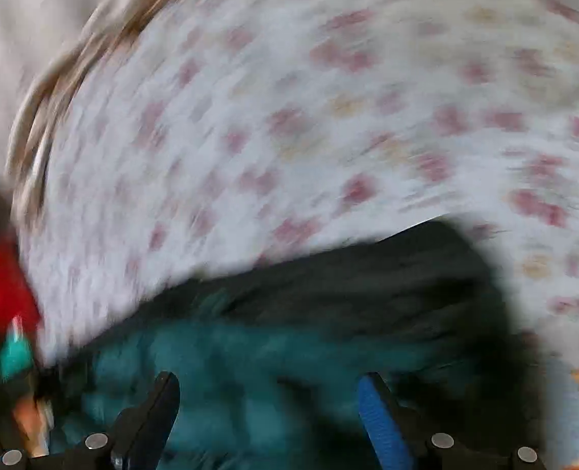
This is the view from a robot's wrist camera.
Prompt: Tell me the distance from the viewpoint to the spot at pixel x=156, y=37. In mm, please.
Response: ~338 millimeters

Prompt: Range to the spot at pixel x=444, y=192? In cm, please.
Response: ~26.1 centimeters

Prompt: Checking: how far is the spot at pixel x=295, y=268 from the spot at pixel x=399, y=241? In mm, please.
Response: ~101 millimeters

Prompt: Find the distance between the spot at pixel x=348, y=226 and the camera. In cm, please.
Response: ~29.4 centimeters

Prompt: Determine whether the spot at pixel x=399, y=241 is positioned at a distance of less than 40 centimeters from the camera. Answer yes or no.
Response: yes

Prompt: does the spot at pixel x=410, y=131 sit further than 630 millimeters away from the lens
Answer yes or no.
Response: no

